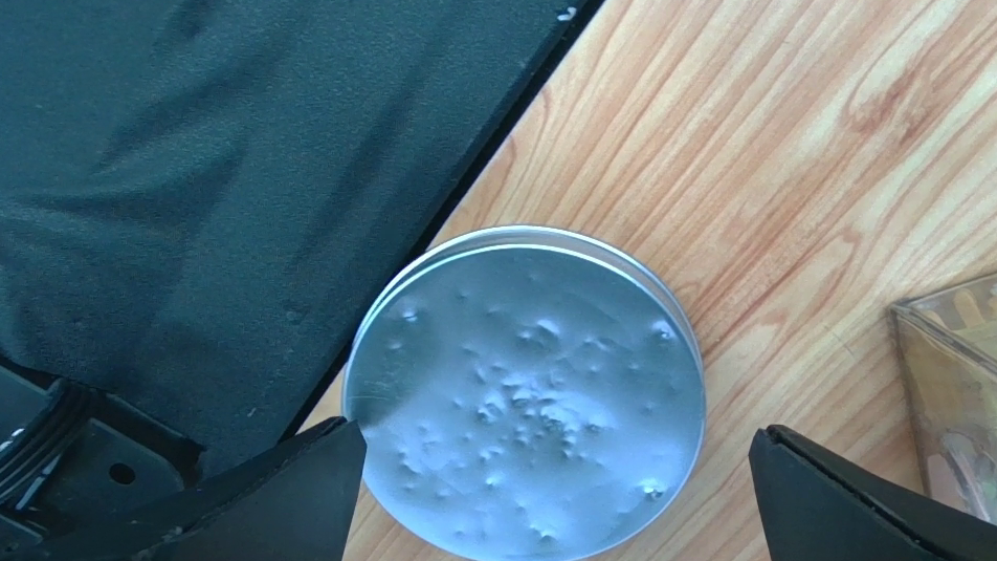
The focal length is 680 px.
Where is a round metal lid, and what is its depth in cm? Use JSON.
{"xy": [526, 383], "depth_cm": 14.4}
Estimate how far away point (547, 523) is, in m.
0.160
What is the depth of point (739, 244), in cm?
15.5
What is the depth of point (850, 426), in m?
0.174
